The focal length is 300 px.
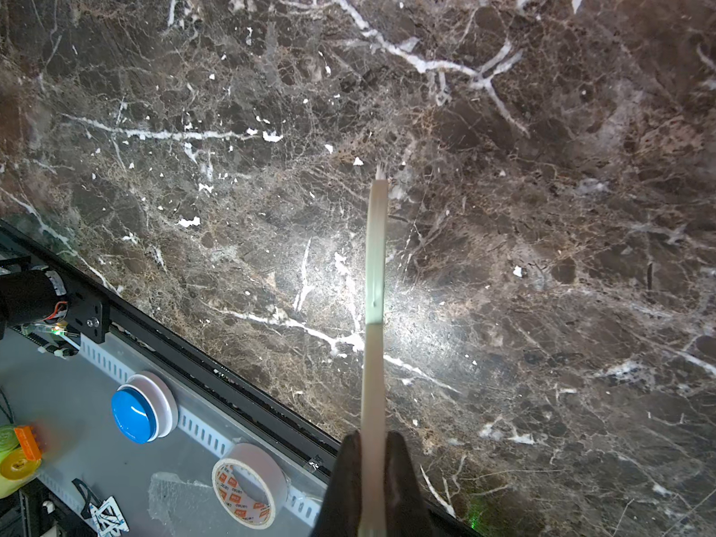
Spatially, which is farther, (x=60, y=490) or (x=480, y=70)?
(x=60, y=490)

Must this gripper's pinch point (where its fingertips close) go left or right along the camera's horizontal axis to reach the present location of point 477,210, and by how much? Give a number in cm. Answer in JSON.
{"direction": "right", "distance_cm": 8.8}

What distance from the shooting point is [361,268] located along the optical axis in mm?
269

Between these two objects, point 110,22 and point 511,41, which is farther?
point 110,22

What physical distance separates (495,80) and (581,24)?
5.2 centimetres

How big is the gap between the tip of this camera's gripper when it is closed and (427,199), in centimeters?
18.5

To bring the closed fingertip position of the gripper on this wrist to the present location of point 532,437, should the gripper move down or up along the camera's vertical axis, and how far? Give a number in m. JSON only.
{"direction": "down", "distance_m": 0.077}

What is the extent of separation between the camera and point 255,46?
267 mm

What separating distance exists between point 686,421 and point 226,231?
407mm

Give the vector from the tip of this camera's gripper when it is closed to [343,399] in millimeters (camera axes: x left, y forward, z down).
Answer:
(16, 212, 72)

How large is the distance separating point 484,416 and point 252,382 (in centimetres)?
24.9

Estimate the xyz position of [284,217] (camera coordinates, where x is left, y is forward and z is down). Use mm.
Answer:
(68, 289, -44)

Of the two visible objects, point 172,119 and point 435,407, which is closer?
point 435,407

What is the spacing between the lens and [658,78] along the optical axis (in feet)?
0.572

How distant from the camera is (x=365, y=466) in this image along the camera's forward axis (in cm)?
7.8

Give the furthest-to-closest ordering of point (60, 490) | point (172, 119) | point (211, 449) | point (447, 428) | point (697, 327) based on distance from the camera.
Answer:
point (60, 490)
point (211, 449)
point (172, 119)
point (447, 428)
point (697, 327)

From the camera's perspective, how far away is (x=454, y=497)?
0.278 m

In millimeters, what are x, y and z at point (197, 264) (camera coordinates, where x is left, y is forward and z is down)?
(178, 344, -3)

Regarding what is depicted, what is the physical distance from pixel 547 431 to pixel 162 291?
42.5 centimetres

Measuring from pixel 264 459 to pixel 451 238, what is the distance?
31.4cm

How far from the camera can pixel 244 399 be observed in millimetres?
358

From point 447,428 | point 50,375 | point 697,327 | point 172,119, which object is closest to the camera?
point 697,327

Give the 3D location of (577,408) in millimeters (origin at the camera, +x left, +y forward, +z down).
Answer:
(-170, 223, 101)

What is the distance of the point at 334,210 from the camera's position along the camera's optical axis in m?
0.269

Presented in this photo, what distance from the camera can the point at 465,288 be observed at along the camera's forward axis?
239 mm

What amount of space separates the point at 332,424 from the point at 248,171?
0.253 m

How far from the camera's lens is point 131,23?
1.023 feet
